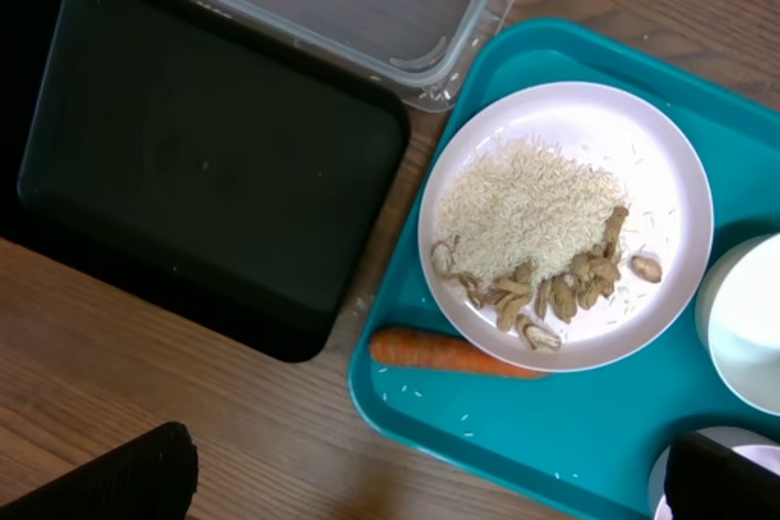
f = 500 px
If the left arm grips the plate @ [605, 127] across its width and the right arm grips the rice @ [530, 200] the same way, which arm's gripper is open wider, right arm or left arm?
left arm

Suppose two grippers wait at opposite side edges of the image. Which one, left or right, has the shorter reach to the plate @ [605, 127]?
right

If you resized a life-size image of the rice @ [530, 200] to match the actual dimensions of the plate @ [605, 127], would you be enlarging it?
yes

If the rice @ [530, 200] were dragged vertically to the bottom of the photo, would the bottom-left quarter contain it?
no

